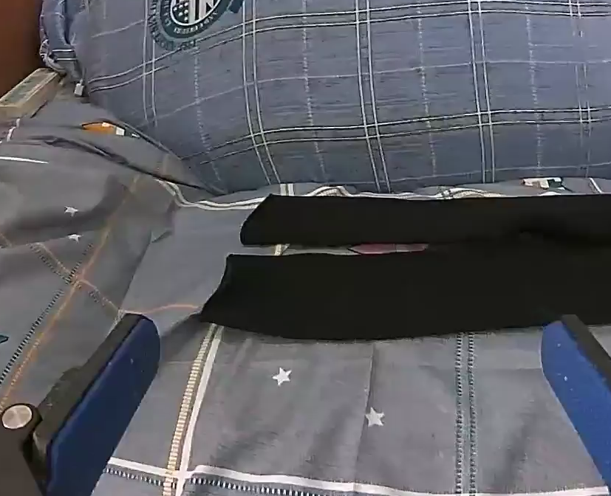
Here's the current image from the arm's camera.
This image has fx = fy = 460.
Out of point 106,191 and point 83,38, closest to the camera is point 106,191.
The depth of point 98,18 is 0.602 m.
The segment joining point 153,17 and point 209,83 has a length of 0.143 m.
Seen from the camera, point 253,177 lies at a depth of 0.656 m.
